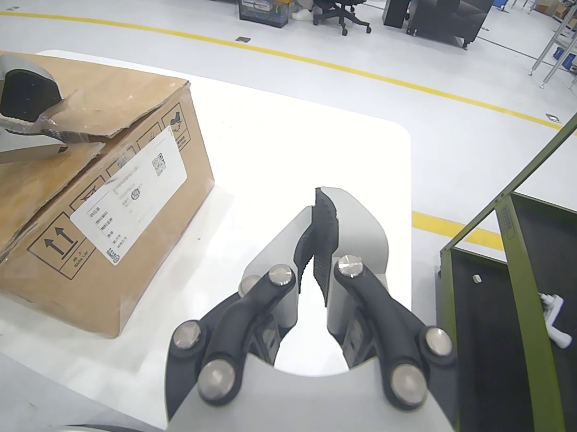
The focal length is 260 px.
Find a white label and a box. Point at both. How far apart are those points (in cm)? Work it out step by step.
White label: pixel (114, 216), depth ~ 22.3 cm
Box: pixel (91, 284), depth ~ 21.4 cm
Offset across the image ~ 6.1 cm
Depth offset = 22.3 - 21.4 = 0.9 cm
Straight-line distance = sqrt(offset across the image**2 + depth offset**2) = sqrt(6.1**2 + 0.9**2) = 6.2 cm
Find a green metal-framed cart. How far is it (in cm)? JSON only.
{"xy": [531, 387], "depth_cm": 44.4}
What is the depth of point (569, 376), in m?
0.446
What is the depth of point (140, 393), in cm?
23.5
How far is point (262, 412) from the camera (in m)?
0.052
